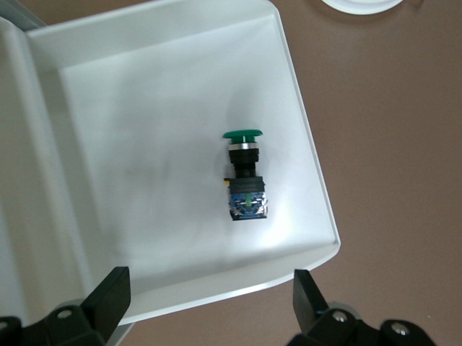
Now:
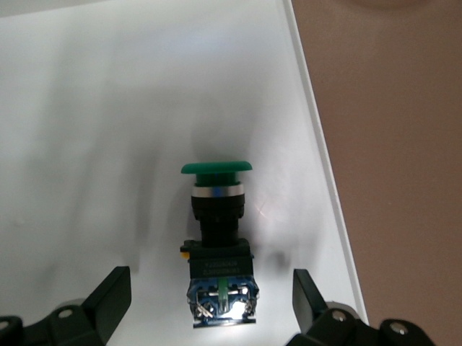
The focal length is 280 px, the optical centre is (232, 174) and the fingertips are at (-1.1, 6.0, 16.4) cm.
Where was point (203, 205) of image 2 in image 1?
[236, 154]
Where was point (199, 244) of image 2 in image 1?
[234, 177]
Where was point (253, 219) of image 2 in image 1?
[264, 165]
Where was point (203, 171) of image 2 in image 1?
[234, 135]
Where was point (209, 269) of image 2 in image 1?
[240, 189]
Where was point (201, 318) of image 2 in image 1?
[237, 216]
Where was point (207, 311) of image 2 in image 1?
[240, 212]
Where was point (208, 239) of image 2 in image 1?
[238, 174]
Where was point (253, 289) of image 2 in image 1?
[264, 200]
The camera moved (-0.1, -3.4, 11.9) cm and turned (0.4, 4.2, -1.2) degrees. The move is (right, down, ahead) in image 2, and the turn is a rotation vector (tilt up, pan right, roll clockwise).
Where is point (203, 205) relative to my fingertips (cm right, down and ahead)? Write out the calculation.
Same point in image 1: (236, 154)
Lens distortion: small
With the camera's turn undone = (236, 154) rotated by (-0.4, -4.2, 1.2) degrees = (216, 156)
Disparity in y = 156 - 205 = -49 px
Pixels from centre = 156 - 174 = -18 px
Depth = (focal length * move down - pixels from centre * move ahead) / disparity = (280 * (-3.4) - (-18) * 11.9) / (-49) = (-952 - (-214.2)) / (-49) = -737.8 / (-49) = 15.1 cm
Right of the camera = (x - centre x) * depth / focal length = (203 - 232) * 15.1 / 280 = -1.6 cm
Down from the camera = (y - centre y) * depth / focal length = (205 - 174) * 15.1 / 280 = 1.7 cm
Offset = (right, down, depth) - fingertips = (-1.6, 1.7, 15.1) - (-1.1, 6.0, 16.4) = (-0.5, -4.3, -1.3) cm
Between the fingers? no
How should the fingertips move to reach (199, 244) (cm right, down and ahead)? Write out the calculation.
Same point in image 1: (234, 177)
Lens distortion: small
With the camera's turn undone = (234, 177) rotated by (-0.4, -4.2, 1.2) degrees = (213, 179)
Disparity in y = 179 - 244 = -65 px
Pixels from centre = 179 - 174 = 5 px
Depth = (focal length * move down - pixels from centre * move ahead) / disparity = (280 * (-3.4) - 5 * 11.9) / (-65) = (-952 - 59.5) / (-65) = -1011.5 / (-65) = 15.6 cm
Right of the camera = (x - centre x) * depth / focal length = (199 - 232) * 15.6 / 280 = -1.8 cm
Down from the camera = (y - centre y) * depth / focal length = (244 - 174) * 15.6 / 280 = 3.9 cm
Offset = (right, down, depth) - fingertips = (-1.8, 3.9, 15.6) - (-1.1, 6.0, 16.4) = (-0.7, -2.1, -0.8) cm
Between the fingers? no
